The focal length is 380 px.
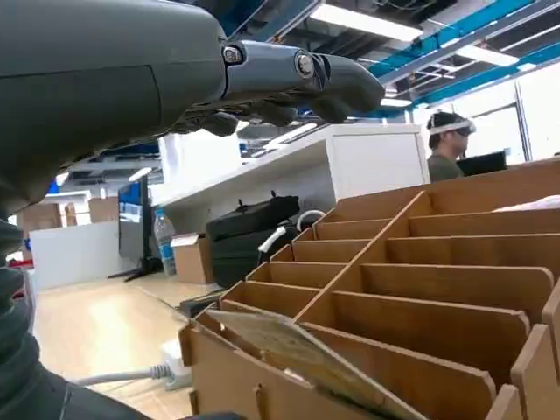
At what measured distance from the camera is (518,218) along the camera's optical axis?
6.83 inches

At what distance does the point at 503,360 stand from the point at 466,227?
8.7 centimetres

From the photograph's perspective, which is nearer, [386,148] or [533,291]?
[533,291]

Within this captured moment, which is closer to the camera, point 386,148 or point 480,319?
point 480,319

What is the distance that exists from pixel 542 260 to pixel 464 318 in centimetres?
4.8

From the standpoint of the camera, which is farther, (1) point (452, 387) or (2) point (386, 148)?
(2) point (386, 148)

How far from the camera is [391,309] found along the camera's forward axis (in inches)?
6.37

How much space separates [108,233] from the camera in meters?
1.54

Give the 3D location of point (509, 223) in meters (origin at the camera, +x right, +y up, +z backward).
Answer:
(0.110, -0.006, -0.177)

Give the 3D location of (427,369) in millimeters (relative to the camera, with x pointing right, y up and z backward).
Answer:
(48, -52, -121)

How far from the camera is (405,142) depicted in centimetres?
58.9

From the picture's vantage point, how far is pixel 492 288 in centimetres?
14.8

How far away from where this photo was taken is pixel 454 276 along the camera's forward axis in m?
0.16

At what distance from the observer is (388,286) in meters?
0.19

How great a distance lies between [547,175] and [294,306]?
0.503 feet

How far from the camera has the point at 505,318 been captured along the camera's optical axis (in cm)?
12.3

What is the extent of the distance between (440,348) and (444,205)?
0.12 m
